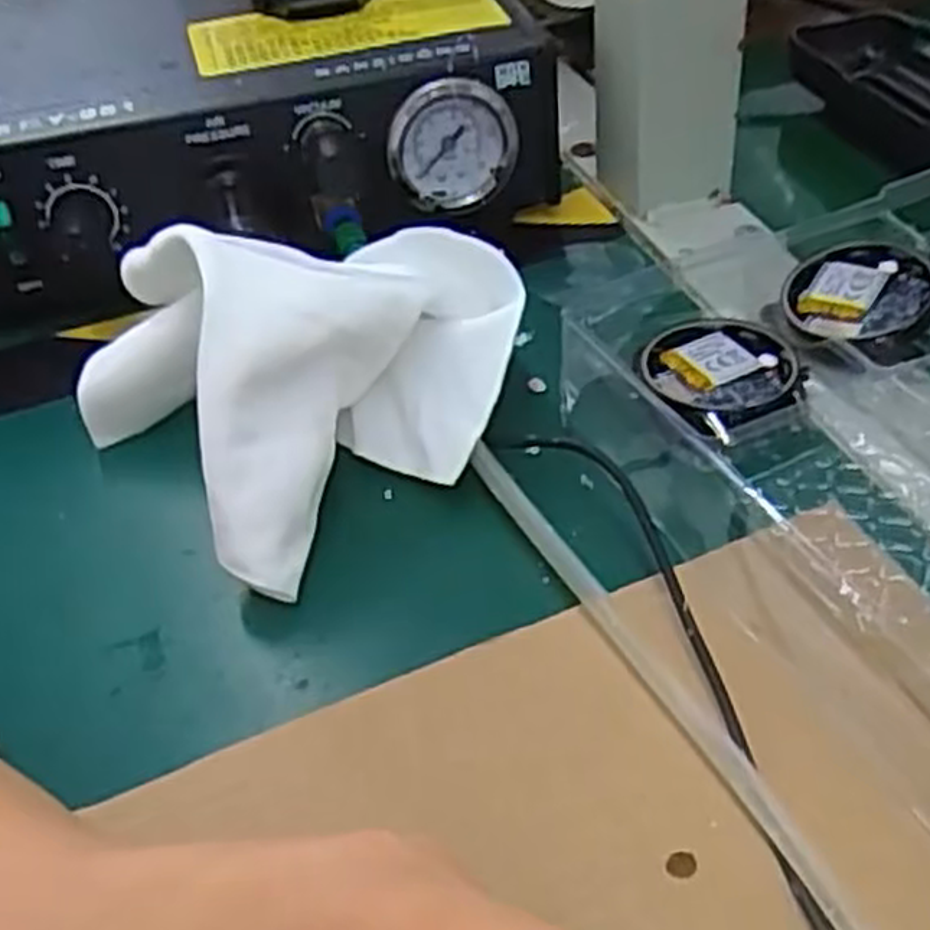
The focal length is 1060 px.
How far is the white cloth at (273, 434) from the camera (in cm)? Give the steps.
Opposite edges: (75, 392), (501, 392)
True size ~ 11.8 cm
Size in the image = 501 - 75 = 426 px
Distance = focal length * true size / size in the image = 1060 * 11.8 / 426 = 29.4 cm
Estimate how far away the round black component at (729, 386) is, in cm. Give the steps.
Opposite edges: (639, 377), (802, 377)
True size ~ 4.8 cm
Size in the image = 802 - 639 = 163 px
Distance = focal length * true size / size in the image = 1060 * 4.8 / 163 = 31.2 cm
